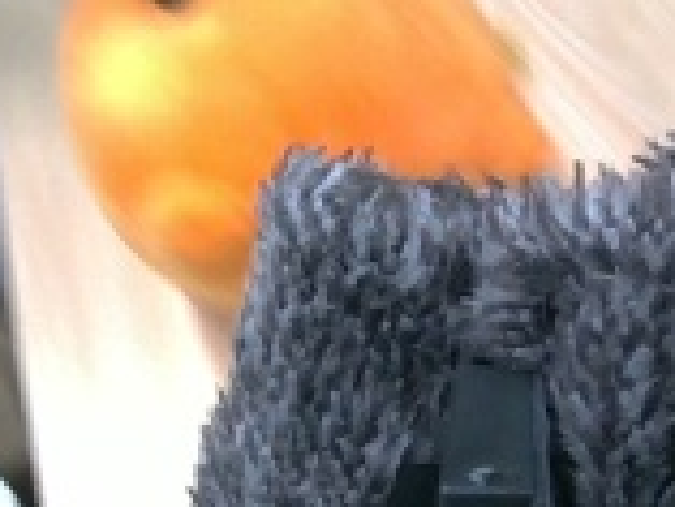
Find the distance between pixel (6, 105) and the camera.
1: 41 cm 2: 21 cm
1: 41 cm
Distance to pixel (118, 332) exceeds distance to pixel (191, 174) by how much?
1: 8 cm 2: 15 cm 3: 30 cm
1: 8 cm
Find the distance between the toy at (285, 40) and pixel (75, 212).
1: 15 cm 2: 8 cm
1: 15 cm
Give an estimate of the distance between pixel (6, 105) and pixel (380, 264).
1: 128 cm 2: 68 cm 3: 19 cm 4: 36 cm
4: 36 cm
